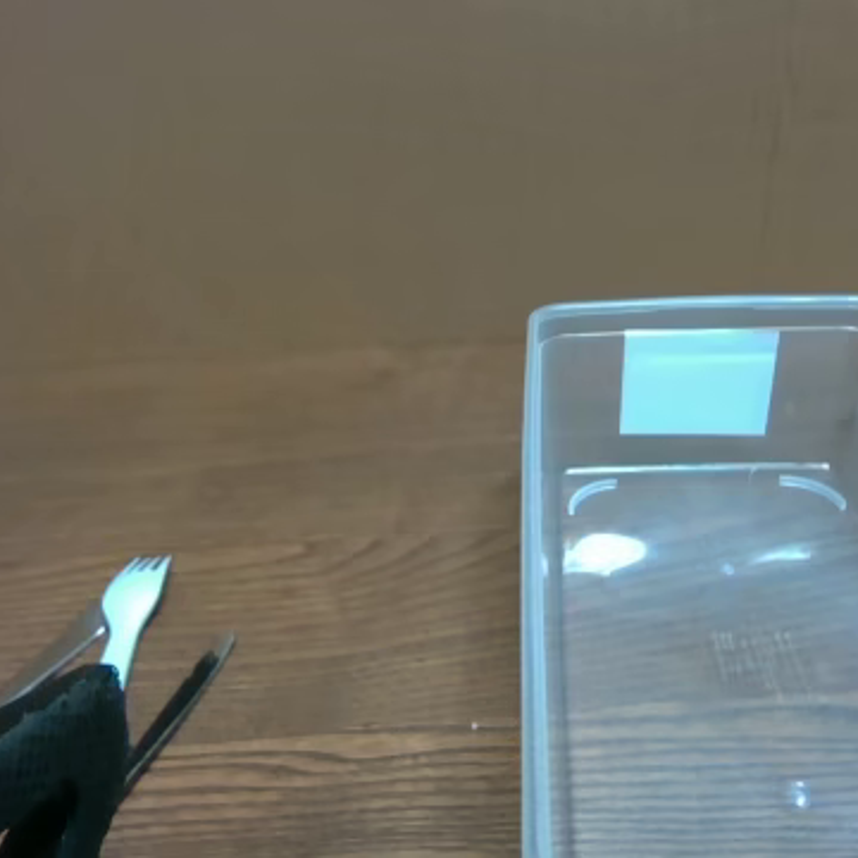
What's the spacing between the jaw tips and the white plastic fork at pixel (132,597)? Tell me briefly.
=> 31.9 cm from the fingertips.
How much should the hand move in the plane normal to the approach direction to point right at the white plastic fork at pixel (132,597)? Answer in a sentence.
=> Shift 17.5 cm left and 15.5 cm down.
